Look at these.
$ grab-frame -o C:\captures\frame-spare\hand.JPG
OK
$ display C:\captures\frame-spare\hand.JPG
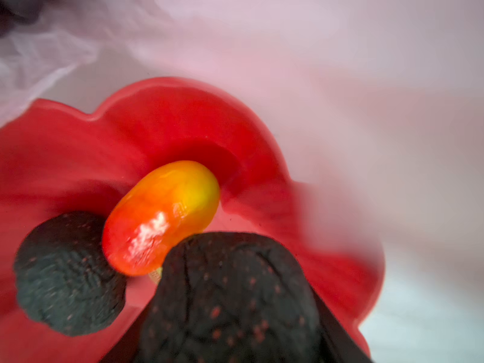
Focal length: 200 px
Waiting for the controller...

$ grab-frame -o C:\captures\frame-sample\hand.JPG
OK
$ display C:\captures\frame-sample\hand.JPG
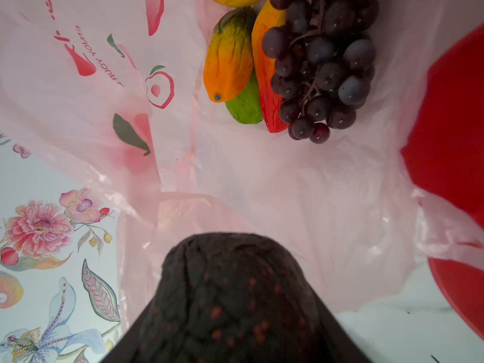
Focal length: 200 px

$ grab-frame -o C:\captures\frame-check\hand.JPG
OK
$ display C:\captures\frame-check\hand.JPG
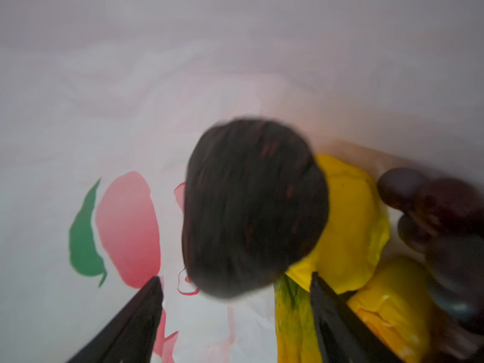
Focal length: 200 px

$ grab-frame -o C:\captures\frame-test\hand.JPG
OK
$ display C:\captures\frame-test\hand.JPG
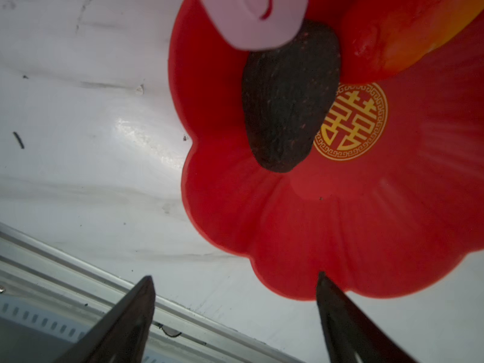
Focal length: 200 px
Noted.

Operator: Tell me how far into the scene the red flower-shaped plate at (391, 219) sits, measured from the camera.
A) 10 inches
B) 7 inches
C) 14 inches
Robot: B
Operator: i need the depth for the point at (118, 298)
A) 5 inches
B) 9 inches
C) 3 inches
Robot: B
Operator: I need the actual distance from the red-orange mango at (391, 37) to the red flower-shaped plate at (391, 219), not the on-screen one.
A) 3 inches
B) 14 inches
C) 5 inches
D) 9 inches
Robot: C
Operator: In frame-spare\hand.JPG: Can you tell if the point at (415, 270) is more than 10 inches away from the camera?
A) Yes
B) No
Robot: B
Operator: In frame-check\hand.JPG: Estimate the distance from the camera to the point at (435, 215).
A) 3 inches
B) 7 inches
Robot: A
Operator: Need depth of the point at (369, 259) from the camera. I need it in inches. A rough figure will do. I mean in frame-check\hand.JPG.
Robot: 5 inches
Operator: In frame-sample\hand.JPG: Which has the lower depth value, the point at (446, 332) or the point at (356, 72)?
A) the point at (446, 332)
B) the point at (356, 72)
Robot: B
